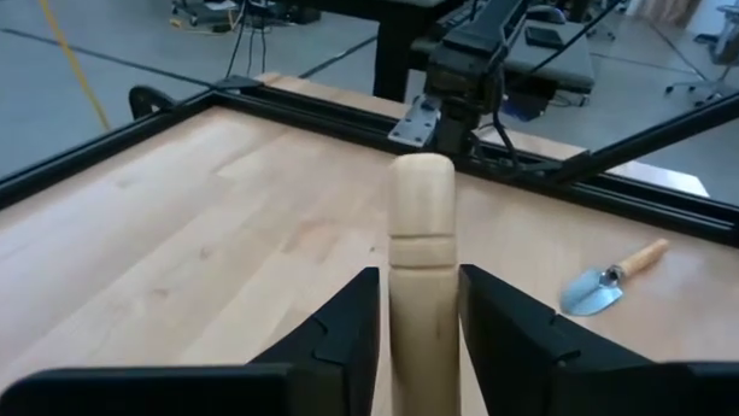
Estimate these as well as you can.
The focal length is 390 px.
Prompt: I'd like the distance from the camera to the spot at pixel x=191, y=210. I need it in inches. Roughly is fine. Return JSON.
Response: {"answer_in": 16}

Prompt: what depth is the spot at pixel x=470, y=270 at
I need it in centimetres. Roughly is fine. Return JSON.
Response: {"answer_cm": 10}

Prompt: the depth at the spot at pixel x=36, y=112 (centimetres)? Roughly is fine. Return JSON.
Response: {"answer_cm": 232}

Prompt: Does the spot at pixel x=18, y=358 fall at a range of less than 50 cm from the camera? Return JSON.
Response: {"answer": true}

